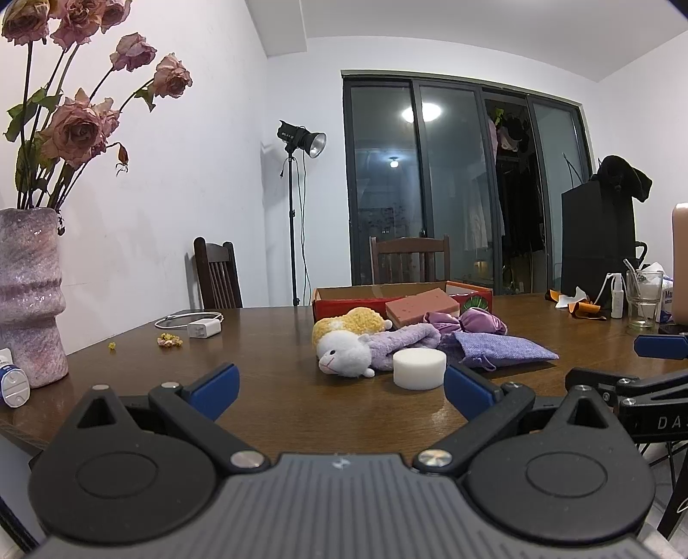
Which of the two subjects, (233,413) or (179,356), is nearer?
(233,413)

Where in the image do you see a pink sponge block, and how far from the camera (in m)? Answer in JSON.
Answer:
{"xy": [422, 305], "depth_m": 0.487}

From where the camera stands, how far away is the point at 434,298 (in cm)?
50.0

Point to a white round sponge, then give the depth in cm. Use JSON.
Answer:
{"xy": [419, 368], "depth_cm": 32.6}

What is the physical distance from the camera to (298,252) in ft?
7.227

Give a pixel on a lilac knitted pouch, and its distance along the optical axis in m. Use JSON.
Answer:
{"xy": [503, 348], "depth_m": 0.343}

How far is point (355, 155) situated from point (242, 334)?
205.2 centimetres

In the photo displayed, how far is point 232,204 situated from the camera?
5.007 feet

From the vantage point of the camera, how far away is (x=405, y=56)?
83.17 inches

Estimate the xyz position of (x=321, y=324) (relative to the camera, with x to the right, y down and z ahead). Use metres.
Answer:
(-0.030, 0.050, 0.429)

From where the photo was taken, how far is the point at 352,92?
7.417 feet

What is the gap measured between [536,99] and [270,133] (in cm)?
240.3

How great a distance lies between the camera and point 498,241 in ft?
7.670

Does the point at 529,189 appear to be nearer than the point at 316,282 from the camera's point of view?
No

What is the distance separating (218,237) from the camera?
1327mm

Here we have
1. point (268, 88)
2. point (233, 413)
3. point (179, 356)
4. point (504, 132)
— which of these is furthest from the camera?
point (504, 132)

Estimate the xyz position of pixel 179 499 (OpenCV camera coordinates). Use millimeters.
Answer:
(-29, 38, 43)

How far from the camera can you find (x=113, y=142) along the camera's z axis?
0.561 metres

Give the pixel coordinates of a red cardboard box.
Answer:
(344, 297)

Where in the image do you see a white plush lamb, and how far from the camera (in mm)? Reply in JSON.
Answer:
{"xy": [344, 355], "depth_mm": 359}

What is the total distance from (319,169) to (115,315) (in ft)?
6.112

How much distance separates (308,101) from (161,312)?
2.002 metres
